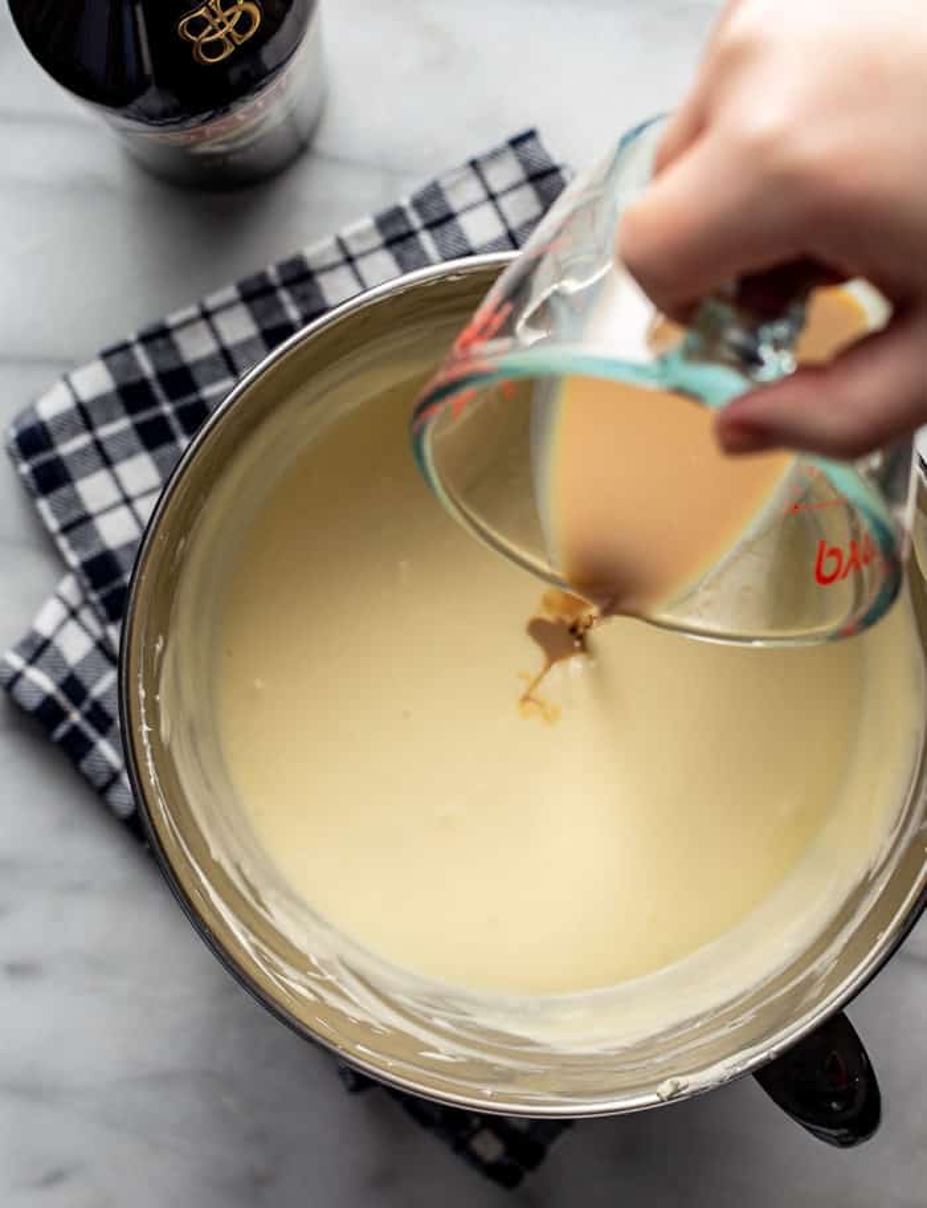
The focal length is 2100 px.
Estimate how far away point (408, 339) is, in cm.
45.3
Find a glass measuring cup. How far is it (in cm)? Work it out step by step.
Location: (666, 502)
Endpoints: (487, 296), (849, 633)
Apparent span = sqrt((849 - 487)^2 + (633 - 296)^2) = 495 px
True span ≈ 9.5 cm
Depth = focal length * true span / apparent span = 2100 * 9.5 / 495 = 40.3 cm
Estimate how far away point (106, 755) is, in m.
0.471
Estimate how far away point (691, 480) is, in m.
0.401
